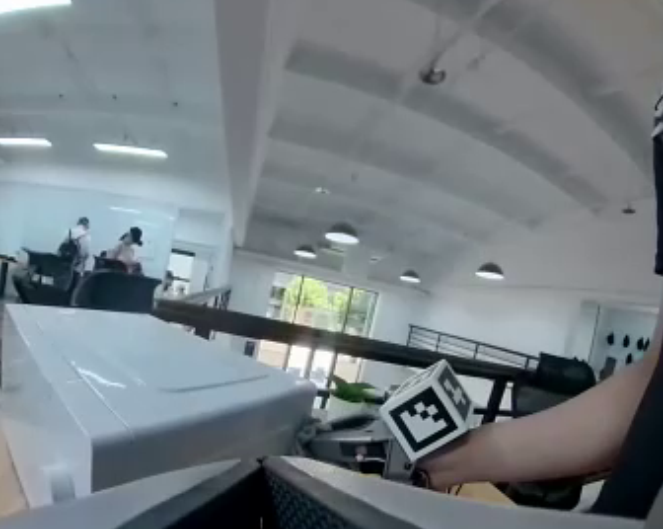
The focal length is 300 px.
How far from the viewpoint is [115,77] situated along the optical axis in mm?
3162

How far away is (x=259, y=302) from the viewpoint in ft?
17.89

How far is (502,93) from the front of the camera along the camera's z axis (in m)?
3.12

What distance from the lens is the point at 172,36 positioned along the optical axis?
2.65 meters

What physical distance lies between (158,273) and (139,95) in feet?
9.41

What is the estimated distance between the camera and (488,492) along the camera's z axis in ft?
2.05

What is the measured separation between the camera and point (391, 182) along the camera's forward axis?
528.2 centimetres

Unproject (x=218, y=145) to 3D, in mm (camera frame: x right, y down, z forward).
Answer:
(-1916, -2172, 4939)

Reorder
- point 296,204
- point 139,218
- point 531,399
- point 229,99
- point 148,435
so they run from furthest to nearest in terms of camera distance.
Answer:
point 296,204, point 139,218, point 229,99, point 531,399, point 148,435

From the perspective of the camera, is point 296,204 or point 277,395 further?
point 296,204

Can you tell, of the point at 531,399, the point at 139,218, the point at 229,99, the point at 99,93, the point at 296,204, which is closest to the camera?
the point at 531,399

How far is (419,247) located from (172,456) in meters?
6.53

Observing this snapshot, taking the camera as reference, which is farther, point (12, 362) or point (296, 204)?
point (296, 204)

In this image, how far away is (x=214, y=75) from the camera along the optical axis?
3.38 m

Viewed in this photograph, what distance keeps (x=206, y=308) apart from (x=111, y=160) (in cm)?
530.5

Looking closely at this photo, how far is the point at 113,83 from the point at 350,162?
375.9 cm

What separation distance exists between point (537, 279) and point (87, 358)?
22.043ft

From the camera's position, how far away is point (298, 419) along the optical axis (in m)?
0.35

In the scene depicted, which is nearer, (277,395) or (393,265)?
(277,395)

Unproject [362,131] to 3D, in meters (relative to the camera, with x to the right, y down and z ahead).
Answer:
(0.462, -1.847, 4.140)

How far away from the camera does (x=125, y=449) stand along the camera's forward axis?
0.462 ft

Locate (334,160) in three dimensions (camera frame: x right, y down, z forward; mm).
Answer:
(79, -1686, 4886)

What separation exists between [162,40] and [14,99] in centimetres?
315.7
